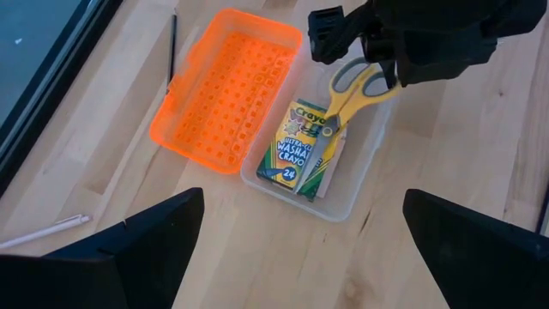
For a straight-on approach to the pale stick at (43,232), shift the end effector 32 centimeters left and 16 centimeters down.
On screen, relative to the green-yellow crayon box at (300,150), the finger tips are lower.
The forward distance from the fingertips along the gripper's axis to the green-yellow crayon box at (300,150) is 20 centimeters.
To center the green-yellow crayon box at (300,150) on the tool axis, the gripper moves 2 centimeters right and 4 centimeters down.
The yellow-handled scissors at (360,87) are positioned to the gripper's right.
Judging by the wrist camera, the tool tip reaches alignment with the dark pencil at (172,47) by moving up.
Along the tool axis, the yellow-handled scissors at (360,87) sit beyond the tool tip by 25 centimeters.
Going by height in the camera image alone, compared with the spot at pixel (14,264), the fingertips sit higher.
